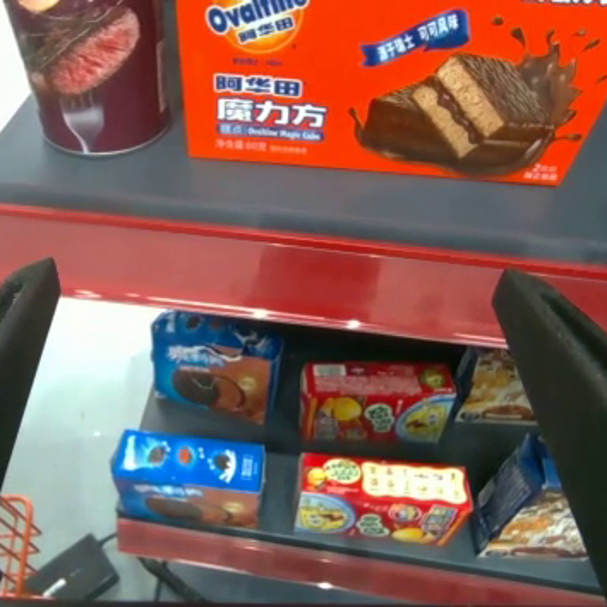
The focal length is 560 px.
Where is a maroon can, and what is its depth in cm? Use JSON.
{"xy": [88, 40], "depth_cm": 23.3}
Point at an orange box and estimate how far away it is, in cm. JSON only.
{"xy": [455, 88], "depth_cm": 22.4}
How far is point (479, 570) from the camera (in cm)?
51.2
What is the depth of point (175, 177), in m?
0.257
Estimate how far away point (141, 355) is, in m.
1.217
